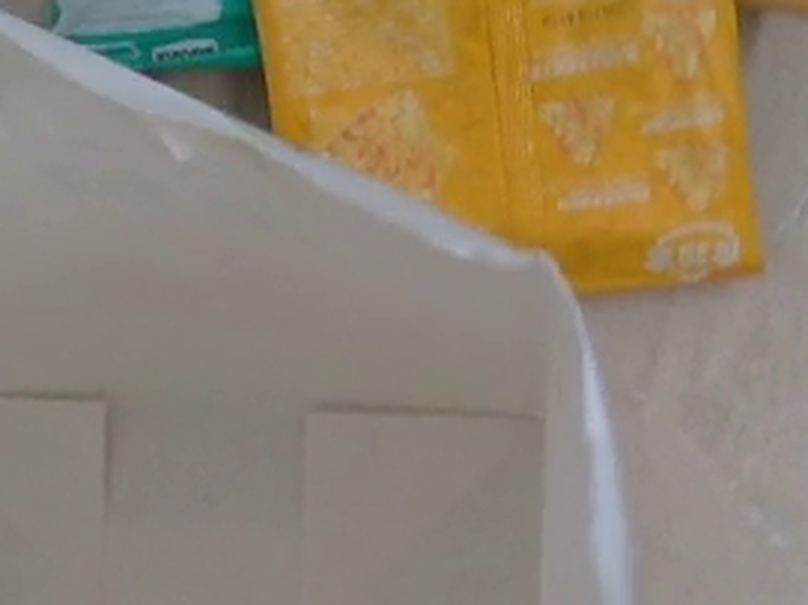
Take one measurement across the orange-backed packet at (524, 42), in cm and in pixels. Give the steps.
Actual size: about 12.7 cm
Edges: (267, 66), (736, 23)
Size in the image = sqrt((736 - 267)^2 + (66 - 23)^2) = 471 px
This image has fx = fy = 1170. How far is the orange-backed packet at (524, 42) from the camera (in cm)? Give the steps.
Depth = focal length * actual size / size in the image = 1170 * 12.7 / 471 = 31.5 cm
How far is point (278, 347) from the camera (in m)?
0.355
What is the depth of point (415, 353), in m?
0.349
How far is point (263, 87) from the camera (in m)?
0.370
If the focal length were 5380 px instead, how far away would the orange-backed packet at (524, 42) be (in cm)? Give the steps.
Depth = focal length * actual size / size in the image = 5380 * 12.7 / 471 = 145.1 cm
